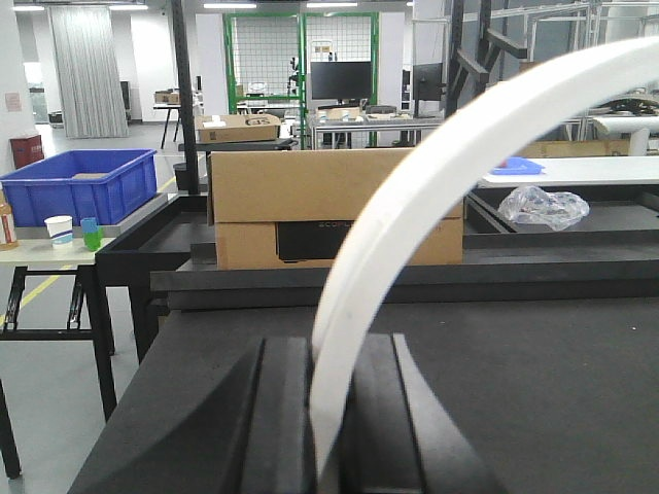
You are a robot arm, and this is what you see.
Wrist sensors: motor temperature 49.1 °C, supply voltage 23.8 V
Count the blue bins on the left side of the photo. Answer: One blue bin.
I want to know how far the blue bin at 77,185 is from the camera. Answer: That's 147.6 cm.
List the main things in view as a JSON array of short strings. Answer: ["curved white strip", "black gripper fingers", "dark tabletop", "cardboard box", "blue bin", "clear plastic bag", "white paper cup", "monitor", "green frame", "curtain"]
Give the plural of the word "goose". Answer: Geese.
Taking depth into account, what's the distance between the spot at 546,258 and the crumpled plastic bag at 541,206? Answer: About 56.0 cm, straight-line.
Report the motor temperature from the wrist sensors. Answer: The motor temperature is 49.1 °C.
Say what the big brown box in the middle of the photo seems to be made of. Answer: It seems to be made of cardboard.
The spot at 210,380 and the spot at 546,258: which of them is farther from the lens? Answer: The spot at 546,258, it's more distant.
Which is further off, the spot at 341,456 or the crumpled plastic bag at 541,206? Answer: The crumpled plastic bag at 541,206 sits farther back.
